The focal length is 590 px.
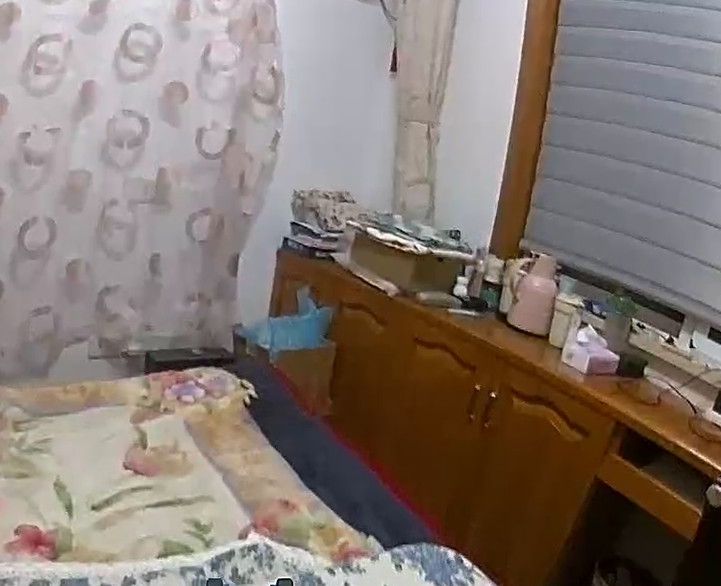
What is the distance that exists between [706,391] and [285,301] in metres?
1.58

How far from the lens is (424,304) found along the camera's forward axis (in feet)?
6.08

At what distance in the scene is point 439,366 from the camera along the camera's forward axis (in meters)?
1.74

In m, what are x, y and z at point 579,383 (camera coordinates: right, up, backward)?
(0.551, -0.196, -1.405)

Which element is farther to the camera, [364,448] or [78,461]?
[364,448]

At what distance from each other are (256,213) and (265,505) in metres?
1.47

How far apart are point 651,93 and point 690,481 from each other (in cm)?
120.5

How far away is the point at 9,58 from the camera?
1600 mm

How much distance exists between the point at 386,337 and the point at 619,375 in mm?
747

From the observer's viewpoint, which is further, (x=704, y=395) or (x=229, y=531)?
(x=704, y=395)

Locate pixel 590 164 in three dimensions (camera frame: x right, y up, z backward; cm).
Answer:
(79.1, 47.5, -190.4)

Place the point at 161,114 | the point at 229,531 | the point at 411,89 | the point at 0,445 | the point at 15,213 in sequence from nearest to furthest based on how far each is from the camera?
the point at 229,531, the point at 0,445, the point at 15,213, the point at 161,114, the point at 411,89

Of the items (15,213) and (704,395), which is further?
(15,213)

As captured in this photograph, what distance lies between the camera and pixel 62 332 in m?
1.94

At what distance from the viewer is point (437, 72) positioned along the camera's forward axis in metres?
2.23

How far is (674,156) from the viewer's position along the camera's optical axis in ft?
5.47

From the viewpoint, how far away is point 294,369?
1.97 meters

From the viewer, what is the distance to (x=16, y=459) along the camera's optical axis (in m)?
0.96

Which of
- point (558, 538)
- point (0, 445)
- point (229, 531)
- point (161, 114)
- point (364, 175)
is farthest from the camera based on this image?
point (364, 175)

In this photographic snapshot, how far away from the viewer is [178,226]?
210.5cm

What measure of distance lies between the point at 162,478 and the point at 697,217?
165.0 centimetres

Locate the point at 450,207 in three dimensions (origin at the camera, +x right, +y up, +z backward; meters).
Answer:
(0.352, 0.341, -2.282)

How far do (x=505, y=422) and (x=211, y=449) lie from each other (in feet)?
2.61
